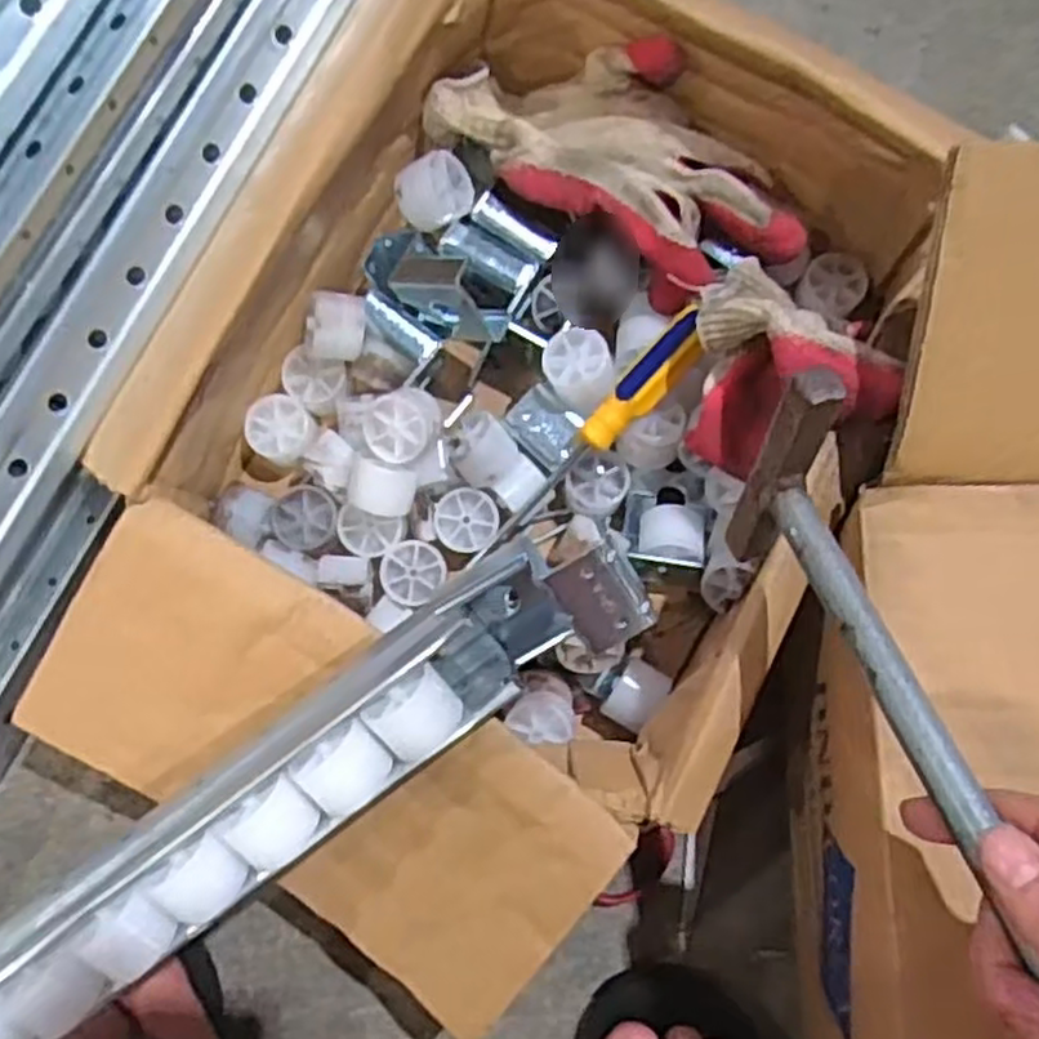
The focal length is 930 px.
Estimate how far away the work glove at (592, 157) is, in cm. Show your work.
Endpoints: (426, 97), (804, 263)
Real size ≈ 21.6 cm
Apparent size = √((804 − 426)² + (263 − 97)²) = 413 px
Depth = focal length × real size ÷ apparent size = 930 × 21.6 ÷ 413 = 48.6 cm
